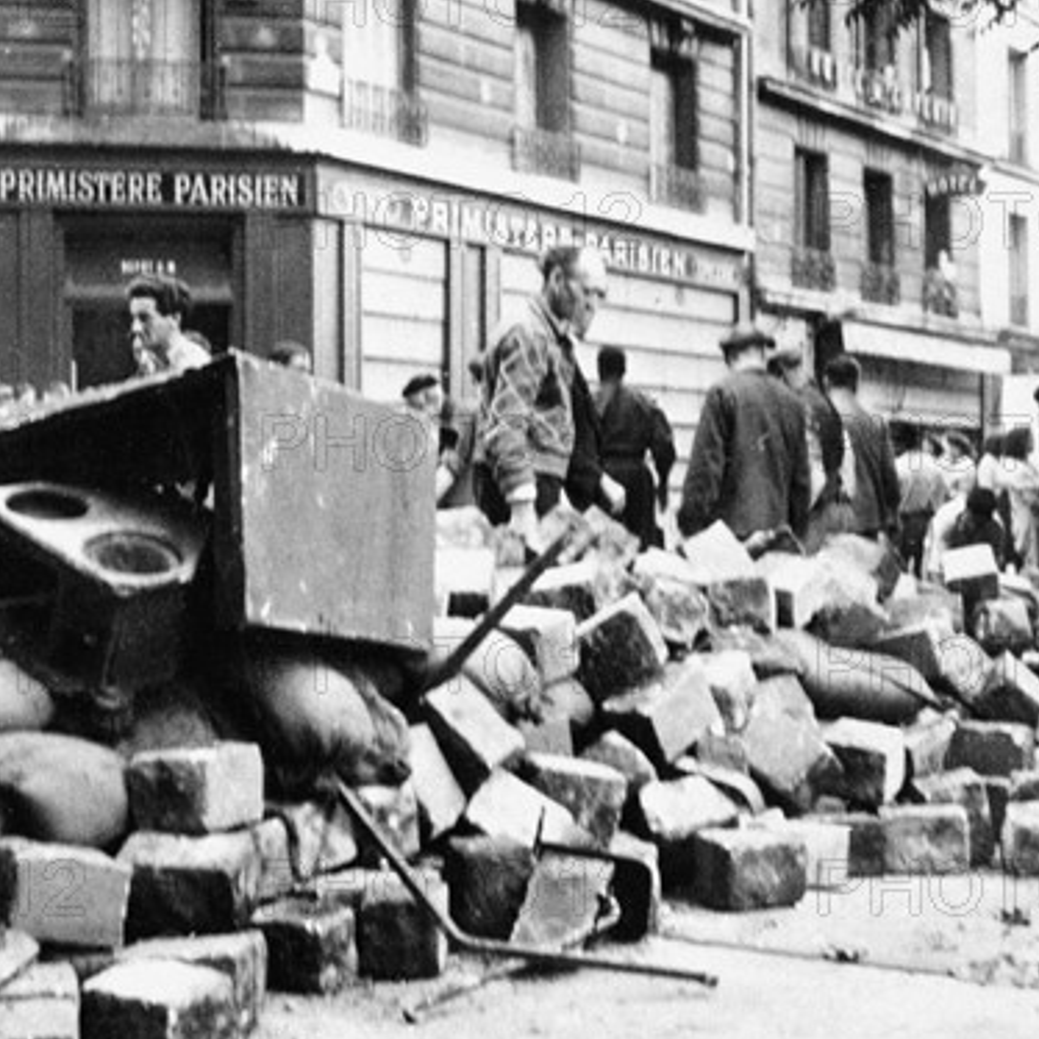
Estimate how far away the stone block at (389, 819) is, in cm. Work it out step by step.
Opposite edges: (361, 786), (413, 859)
True size ~ 22.7 cm
Size in pixels = sqrt((413 - 361)**2 + (859 - 786)**2) = 90 px
Focal length ~ 1840 px
Distance from the camera = focal length * true size / size in pixels = 1840 * 22.7 / 90 = 464.1 cm
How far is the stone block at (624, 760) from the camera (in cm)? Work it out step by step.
Opposite edges: (592, 739), (654, 780)
True size ~ 22.6 cm
Size in pixels = sqrt((654 - 592)**2 + (780 - 739)**2) = 74 px
Distance from the camera = focal length * true size / size in pixels = 1840 * 22.6 / 74 = 561.9 cm
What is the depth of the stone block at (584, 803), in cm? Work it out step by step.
Opposite edges: (529, 754), (615, 835)
True size ~ 32.7 cm
Size in pixels = sqrt((615 - 529)**2 + (835 - 754)**2) = 118 px
Distance from the camera = focal length * true size / size in pixels = 1840 * 32.7 / 118 = 509.9 cm
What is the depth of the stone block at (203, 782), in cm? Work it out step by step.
Opposite edges: (127, 798), (265, 782)
True size ~ 31.3 cm
Size in pixels = sqrt((265 - 127)**2 + (798 - 782)**2) = 139 px
Distance from the camera = focal length * true size / size in pixels = 1840 * 31.3 / 139 = 414.3 cm
